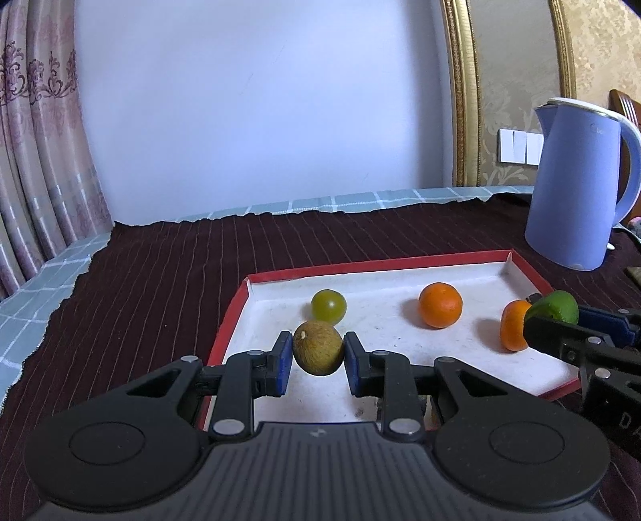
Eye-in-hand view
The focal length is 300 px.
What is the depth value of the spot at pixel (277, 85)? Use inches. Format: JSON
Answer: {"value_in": 27.7}
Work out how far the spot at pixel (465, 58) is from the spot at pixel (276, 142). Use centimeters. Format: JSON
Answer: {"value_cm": 55.8}
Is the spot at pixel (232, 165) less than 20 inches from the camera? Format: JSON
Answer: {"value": false}
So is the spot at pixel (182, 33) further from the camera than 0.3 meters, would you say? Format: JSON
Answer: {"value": true}
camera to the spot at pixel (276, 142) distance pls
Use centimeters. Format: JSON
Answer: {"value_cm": 79.3}
